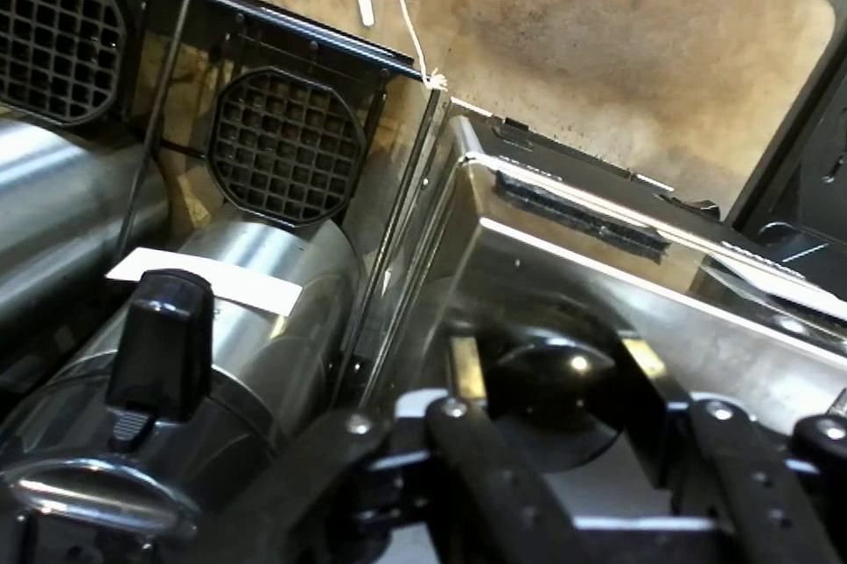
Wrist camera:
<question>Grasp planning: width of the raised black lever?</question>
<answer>3.8 centimetres</answer>
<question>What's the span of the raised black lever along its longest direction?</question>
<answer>6.7 centimetres</answer>
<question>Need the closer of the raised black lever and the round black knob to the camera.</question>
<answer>The round black knob</answer>
